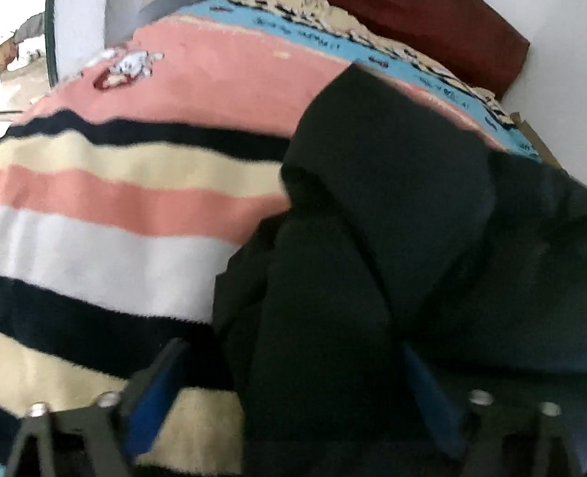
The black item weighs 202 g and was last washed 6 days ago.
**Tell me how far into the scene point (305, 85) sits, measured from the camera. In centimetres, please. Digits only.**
38.0

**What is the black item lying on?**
The black item is lying on a striped blanket.

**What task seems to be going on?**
handling or folding cloth

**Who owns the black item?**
I can't tell from the photo who owns it.

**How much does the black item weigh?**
202 g

